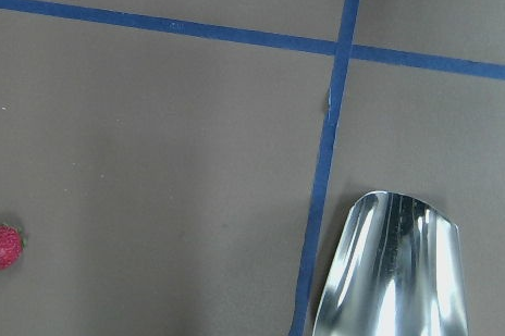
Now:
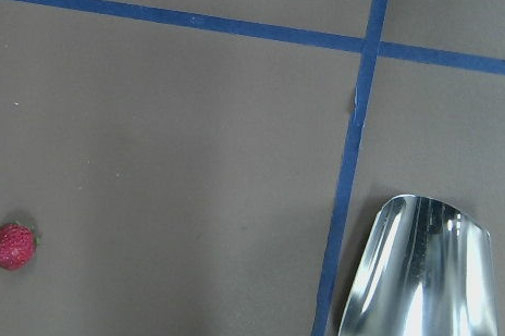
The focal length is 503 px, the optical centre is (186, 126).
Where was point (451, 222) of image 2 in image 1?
[420, 219]
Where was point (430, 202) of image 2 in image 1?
[401, 199]
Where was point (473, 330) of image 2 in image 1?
[444, 321]
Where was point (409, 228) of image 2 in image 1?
[382, 224]
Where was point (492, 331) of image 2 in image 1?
[462, 321]
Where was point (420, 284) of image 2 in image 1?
[393, 279]
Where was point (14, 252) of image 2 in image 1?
[1, 252]
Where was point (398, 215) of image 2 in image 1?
[371, 212]
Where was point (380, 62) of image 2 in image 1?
[352, 64]
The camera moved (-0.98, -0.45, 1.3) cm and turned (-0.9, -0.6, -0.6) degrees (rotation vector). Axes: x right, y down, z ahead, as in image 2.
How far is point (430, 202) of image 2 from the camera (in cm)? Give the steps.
In image 1: (401, 199)
Lens distortion: small
Corrected for the turn = (401, 199) rotated by (0.9, 0.6, 0.6) degrees = (406, 194)
Disparity in x = 406 − 430 = -24 px
Pixels from centre = 406 − 186 = 220 px
Depth = (focal length × move right − pixels from centre × move ahead) ÷ disparity = (503 × (-0.98) − 220 × 1.3) ÷ (-24) = (-492.94 − 286) ÷ (-24) = -778.94 ÷ (-24) = 32.5 cm
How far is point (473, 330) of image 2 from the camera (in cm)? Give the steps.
In image 1: (444, 321)
Lens distortion: small
Corrected for the turn = (444, 321) rotated by (0.9, 0.6, 0.6) degrees = (447, 316)
Disparity in x = 447 − 473 = -26 px
Pixels from centre = 447 − 186 = 261 px
Depth = (focal length × move right − pixels from centre × move ahead) ÷ disparity = (503 × (-0.98) − 261 × 1.3) ÷ (-26) = (-492.94 − 339.3) ÷ (-26) = -832.24 ÷ (-26) = 32.0 cm
